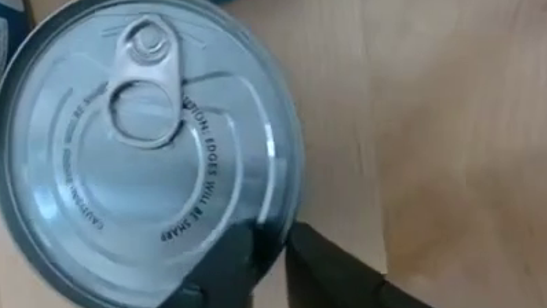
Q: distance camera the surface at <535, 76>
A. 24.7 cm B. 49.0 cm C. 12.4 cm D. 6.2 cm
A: C
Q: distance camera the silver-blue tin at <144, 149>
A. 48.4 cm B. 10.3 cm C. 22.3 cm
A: B
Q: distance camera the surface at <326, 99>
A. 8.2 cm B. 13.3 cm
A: B
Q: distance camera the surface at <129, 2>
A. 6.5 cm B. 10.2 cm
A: B
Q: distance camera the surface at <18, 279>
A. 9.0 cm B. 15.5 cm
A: B
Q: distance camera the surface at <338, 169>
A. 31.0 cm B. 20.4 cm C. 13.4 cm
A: C
